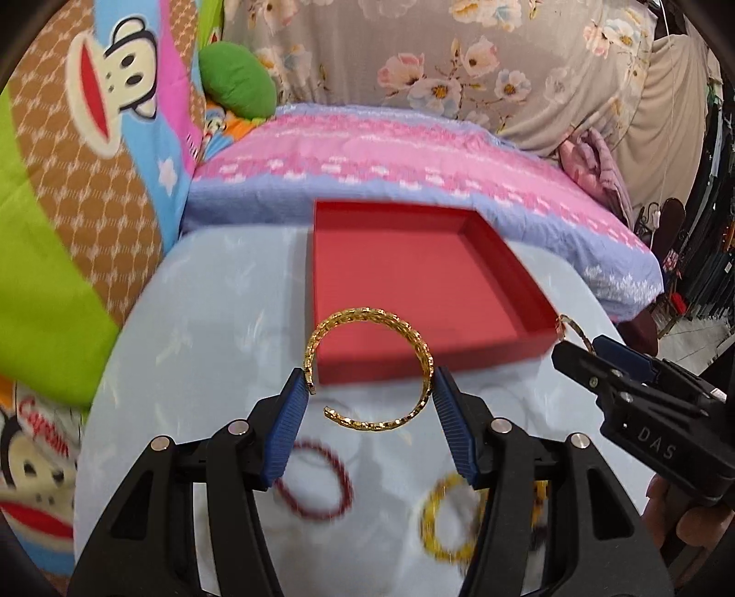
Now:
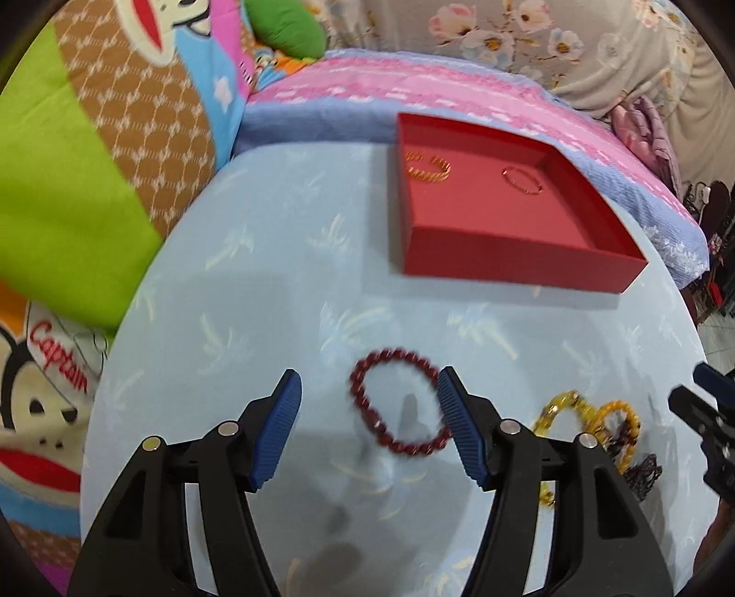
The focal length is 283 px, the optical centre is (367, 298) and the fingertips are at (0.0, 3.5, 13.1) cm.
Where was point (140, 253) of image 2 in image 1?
[102, 340]
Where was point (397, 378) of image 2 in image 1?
[307, 466]
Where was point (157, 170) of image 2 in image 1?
[110, 265]
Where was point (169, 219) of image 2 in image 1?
[124, 308]
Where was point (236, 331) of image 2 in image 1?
[182, 420]
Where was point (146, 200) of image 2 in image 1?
[103, 294]
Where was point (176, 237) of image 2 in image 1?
[131, 328]
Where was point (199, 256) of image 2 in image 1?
[150, 349]
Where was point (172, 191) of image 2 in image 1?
[124, 283]
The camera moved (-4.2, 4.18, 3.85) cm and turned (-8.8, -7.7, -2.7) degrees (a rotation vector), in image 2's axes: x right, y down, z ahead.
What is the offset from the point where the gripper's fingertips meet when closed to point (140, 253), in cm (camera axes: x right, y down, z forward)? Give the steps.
Same point in image 1: (102, 340)
Lens distortion: too large to triangulate
Depth by eye: about 19.9 cm
Right of the camera: about -21.3 cm
Down from the camera: about -4.2 cm
Offset = (right, down, depth) - fingertips = (-21.3, -4.2, 19.9) - (0.0, 3.5, 13.1) = (-21.3, -7.7, 6.8) cm
If I closed now, would that point be between the fingertips? no
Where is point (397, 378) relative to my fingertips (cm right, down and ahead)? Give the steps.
Same point in image 1: (307, 466)
Lens distortion: too large to triangulate
Depth by eye: about 16.0 cm
Right of the camera: about 1.7 cm
Down from the camera: about 4.7 cm
Offset = (right, down, depth) - fingertips = (1.7, 4.7, 16.0) - (0.0, 3.5, 13.1) = (1.7, 1.2, 2.9) cm
If I closed now, would that point be between the fingertips? no
